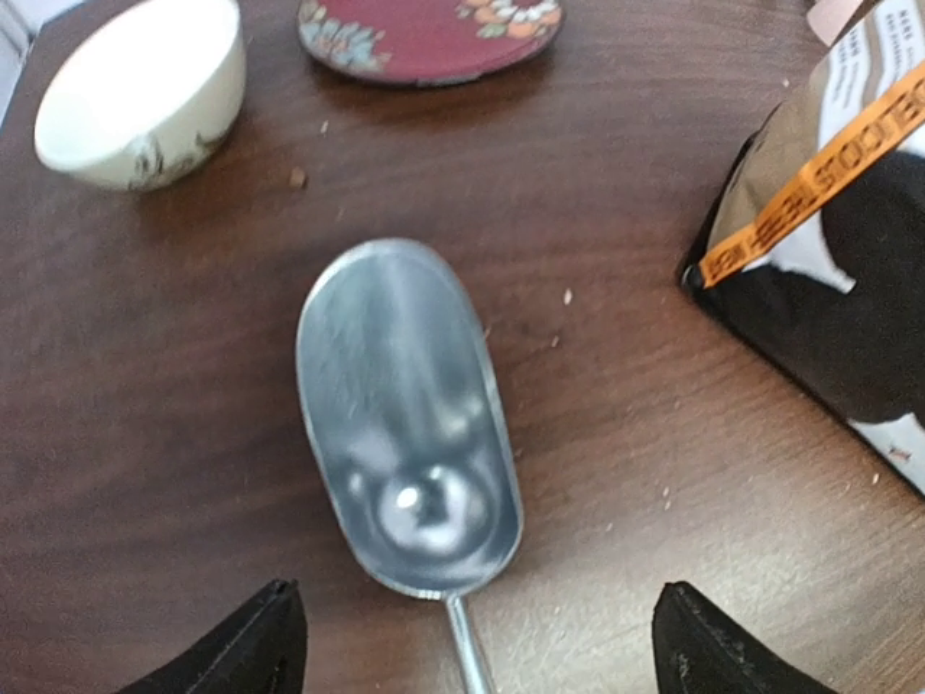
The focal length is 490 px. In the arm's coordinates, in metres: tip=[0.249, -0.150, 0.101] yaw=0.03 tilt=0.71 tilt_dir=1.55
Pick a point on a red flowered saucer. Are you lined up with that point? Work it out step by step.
Red flowered saucer: pixel (396, 42)
Where the gripper would land if lowered vertically: (471, 574)
Gap right in the picture ≈ -0.045 m
Gap up in the picture ≈ 0.265 m
Picture right, in the arm's axes = (cos(yaw), sin(yaw)) = (cos(0.03), sin(0.03)) = (1.000, 0.030)
Picture up, in the arm's axes = (-sin(yaw), cos(yaw)) = (-0.030, 1.000)
Move = gap right × picture right + gap up × picture up = -0.045 × (1.000, 0.030) + 0.265 × (-0.030, 1.000) = (-0.053, 0.264) m
Goal = tip + move = (0.249, -0.150) + (-0.053, 0.264) = (0.196, 0.114) m
Length of the move = √((-0.053)² + 0.264²) = 0.269 m
Lined up (within 0.02 m)? 0.269 ≥ 0.02, so no
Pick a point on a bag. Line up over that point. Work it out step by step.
Bag: pixel (807, 256)
Where the gripper would land if lowered vertically: (471, 574)
Gap right in the picture ≈ 0.112 m
Gap up in the picture ≈ 0.099 m
Picture right, in the arm's axes = (cos(yaw), sin(yaw)) = (cos(0.03), sin(0.03)) = (1.000, 0.030)
Picture up, in the arm's axes = (-sin(yaw), cos(yaw)) = (-0.030, 1.000)
Move = gap right × picture right + gap up × picture up = 0.112 × (1.000, 0.030) + 0.099 × (-0.030, 1.000) = (0.109, 0.102) m
Goal = tip + move = (0.249, -0.150) + (0.109, 0.102) = (0.358, -0.048) m
Length of the move = √(0.109² + 0.102²) = 0.149 m
Already lined up (within 0.02 m)? 0.149 ≥ 0.02, so no
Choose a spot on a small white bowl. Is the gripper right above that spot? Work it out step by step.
Small white bowl: pixel (139, 107)
Where the gripper would land if lowered vertically: (471, 574)
Gap right in the picture ≈ -0.173 m
Gap up in the picture ≈ 0.199 m
Picture right, in the arm's axes = (cos(yaw), sin(yaw)) = (cos(0.03), sin(0.03)) = (1.000, 0.030)
Picture up, in the arm's axes = (-sin(yaw), cos(yaw)) = (-0.030, 1.000)
Move = gap right × picture right + gap up × picture up = -0.173 × (1.000, 0.030) + 0.199 × (-0.030, 1.000) = (-0.179, 0.194) m
Goal = tip + move = (0.249, -0.150) + (-0.179, 0.194) = (0.070, 0.044) m
Length of the move = √((-0.179)² + 0.194²) = 0.264 m
Lined up (within 0.02 m)? 0.264 ≥ 0.02, so no
